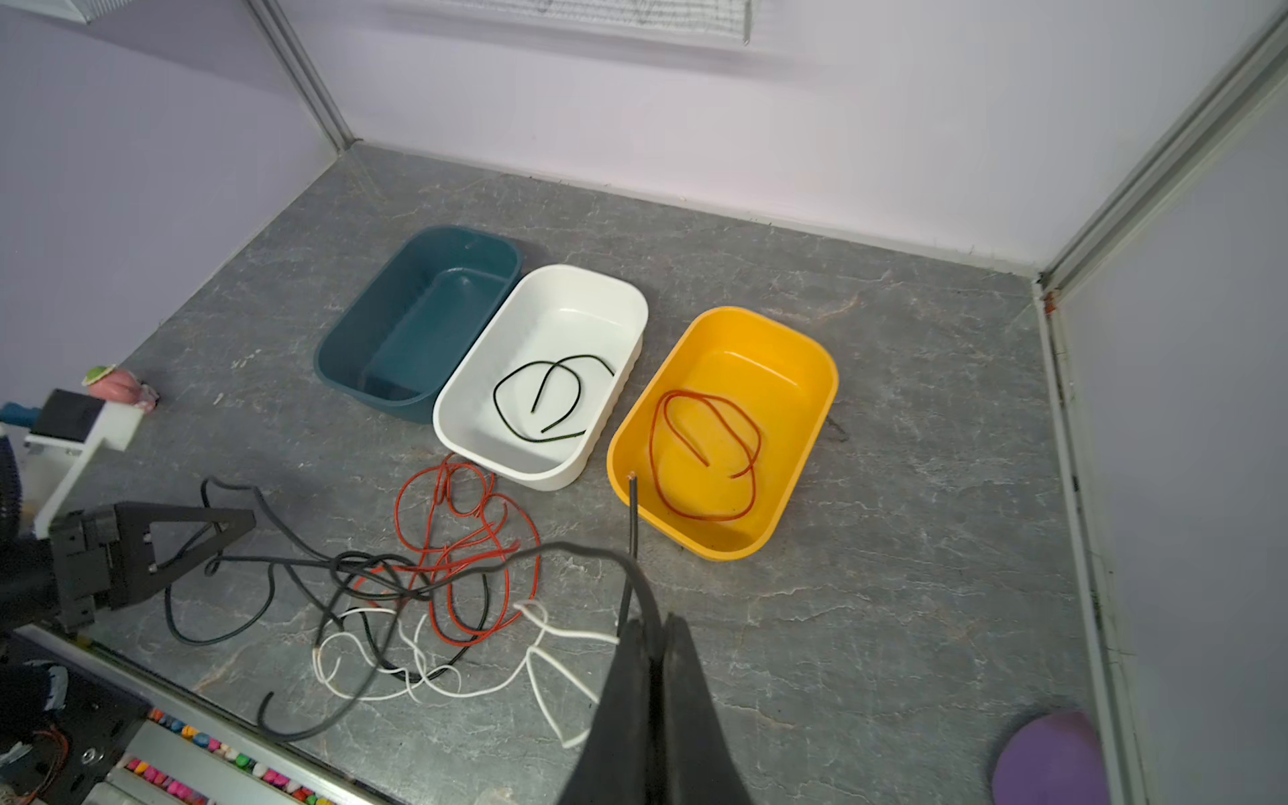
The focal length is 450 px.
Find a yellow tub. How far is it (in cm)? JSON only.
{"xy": [744, 359], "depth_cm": 53.8}
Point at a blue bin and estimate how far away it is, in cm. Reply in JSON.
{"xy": [404, 333], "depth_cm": 58.1}
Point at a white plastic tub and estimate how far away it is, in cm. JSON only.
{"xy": [570, 311], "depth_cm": 58.3}
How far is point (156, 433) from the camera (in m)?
0.525
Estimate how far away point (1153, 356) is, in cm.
46.4
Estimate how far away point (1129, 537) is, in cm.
44.1
